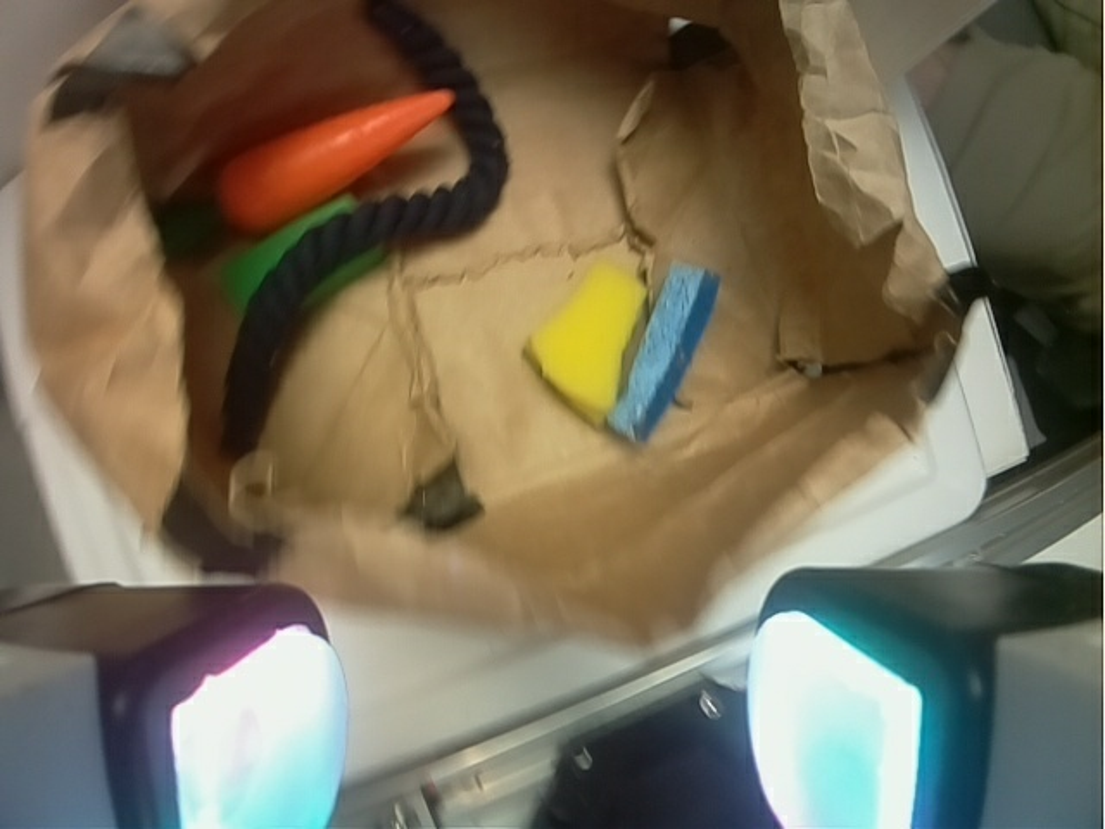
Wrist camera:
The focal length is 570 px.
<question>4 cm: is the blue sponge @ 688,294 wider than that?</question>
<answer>no</answer>
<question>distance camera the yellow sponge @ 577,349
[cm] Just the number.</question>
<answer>23.2</answer>
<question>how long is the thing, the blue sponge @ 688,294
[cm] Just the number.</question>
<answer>7.2</answer>
